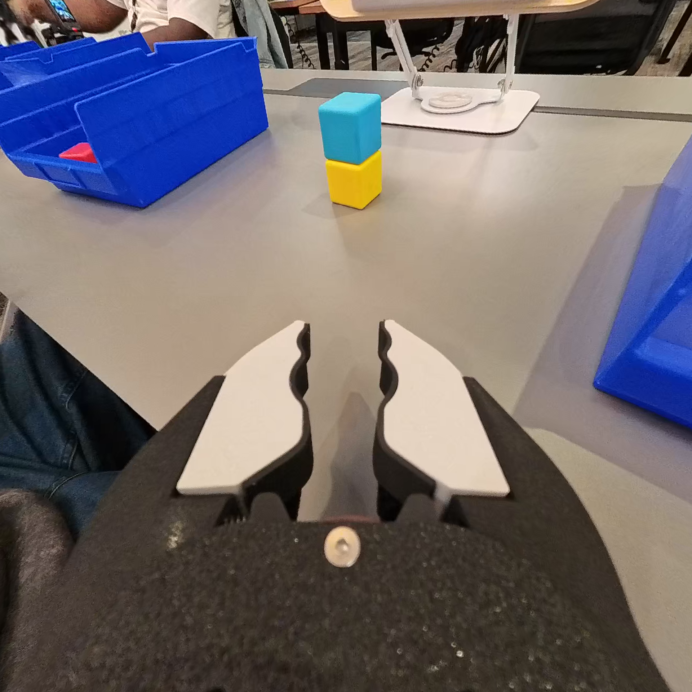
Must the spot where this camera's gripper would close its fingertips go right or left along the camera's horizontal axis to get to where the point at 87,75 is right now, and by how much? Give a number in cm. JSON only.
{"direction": "left", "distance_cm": 36.3}

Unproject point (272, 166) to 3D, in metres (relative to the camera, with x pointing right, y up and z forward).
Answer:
(-0.099, 0.241, 0.390)

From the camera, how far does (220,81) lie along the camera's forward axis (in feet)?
1.238

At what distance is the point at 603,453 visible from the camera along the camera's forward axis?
0.143m

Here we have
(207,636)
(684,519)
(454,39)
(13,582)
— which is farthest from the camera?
(454,39)

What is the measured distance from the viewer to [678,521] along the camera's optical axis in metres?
0.124

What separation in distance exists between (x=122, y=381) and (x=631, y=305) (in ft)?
1.030

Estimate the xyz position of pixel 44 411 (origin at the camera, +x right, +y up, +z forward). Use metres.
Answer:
(-0.305, -0.066, 0.294)

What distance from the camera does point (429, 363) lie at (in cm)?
9.9

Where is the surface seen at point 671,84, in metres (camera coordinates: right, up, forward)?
(0.458, 0.367, 0.408)

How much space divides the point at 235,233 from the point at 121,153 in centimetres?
15.4

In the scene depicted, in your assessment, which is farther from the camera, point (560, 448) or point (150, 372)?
point (150, 372)

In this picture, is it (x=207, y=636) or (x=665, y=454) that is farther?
(x=665, y=454)

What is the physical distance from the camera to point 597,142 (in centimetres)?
33.3

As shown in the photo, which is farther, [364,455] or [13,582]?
[13,582]

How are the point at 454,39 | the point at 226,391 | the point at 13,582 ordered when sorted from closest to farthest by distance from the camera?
the point at 226,391, the point at 13,582, the point at 454,39

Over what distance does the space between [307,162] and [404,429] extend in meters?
0.413

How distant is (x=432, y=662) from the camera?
0.125ft

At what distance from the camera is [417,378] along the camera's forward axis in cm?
9.2

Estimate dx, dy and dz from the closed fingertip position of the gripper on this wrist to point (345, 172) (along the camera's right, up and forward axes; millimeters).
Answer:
(0, 157, 135)

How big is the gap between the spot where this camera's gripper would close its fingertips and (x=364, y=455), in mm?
70

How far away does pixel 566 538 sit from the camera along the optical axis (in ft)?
0.178

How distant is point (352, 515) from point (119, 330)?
0.741 ft

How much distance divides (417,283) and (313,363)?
0.343ft

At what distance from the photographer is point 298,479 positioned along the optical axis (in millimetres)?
73

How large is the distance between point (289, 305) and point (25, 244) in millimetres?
346

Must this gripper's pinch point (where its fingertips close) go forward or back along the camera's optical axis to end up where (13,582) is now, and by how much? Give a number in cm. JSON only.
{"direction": "forward", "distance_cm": 5.1}
